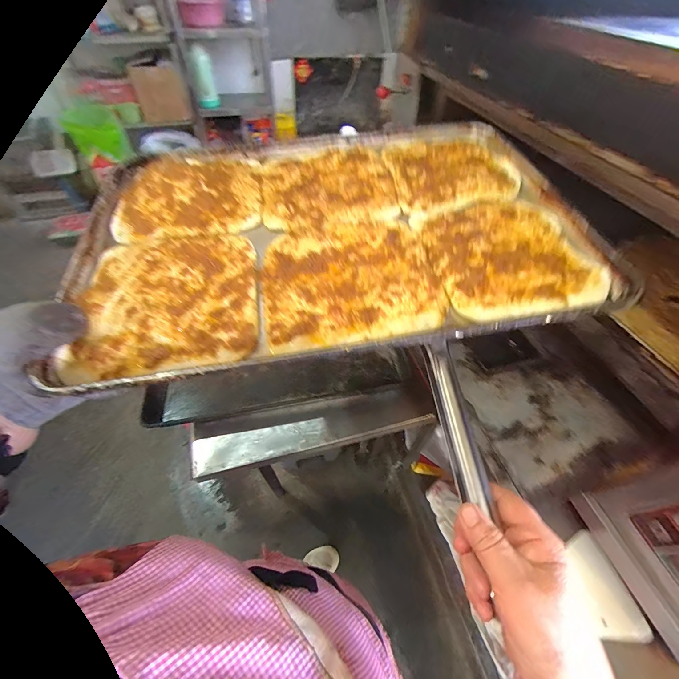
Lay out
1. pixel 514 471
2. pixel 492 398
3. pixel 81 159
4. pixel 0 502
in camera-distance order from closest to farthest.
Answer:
1. pixel 0 502
2. pixel 514 471
3. pixel 492 398
4. pixel 81 159

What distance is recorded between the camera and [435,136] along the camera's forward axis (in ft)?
1.75

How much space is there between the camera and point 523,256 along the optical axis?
0.37 meters

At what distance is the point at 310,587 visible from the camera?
335mm

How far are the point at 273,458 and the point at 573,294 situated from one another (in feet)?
1.94

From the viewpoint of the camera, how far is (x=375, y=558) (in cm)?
122.4

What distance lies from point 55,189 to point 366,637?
245.9 centimetres

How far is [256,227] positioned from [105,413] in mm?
1386

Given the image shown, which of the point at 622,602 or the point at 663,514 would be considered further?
the point at 622,602

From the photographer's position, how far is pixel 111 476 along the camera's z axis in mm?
1320

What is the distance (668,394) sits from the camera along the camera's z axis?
52.2cm

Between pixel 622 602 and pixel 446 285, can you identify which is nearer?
pixel 446 285

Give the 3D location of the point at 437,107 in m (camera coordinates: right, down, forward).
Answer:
(0.273, -0.644, 0.869)

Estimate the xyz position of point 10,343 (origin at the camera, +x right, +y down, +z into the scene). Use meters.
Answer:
(-0.280, 0.004, 0.266)

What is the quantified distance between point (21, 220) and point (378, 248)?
255.6 centimetres

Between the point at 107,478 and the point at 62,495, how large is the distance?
0.472 feet

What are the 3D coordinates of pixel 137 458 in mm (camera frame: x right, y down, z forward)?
(-892, 528, 1381)

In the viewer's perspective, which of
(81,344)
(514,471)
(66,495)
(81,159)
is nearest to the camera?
(81,344)

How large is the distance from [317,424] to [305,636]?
0.47 meters

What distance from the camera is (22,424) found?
1.030 feet

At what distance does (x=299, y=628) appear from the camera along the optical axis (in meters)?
0.24

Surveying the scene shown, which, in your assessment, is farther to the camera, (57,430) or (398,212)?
(57,430)

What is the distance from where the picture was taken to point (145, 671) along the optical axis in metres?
0.17
